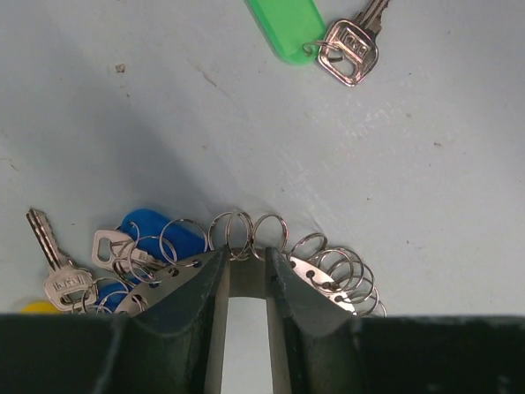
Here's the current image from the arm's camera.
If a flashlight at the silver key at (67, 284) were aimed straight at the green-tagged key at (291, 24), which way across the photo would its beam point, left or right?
right
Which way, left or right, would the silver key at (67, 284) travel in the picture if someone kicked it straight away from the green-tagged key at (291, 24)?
left
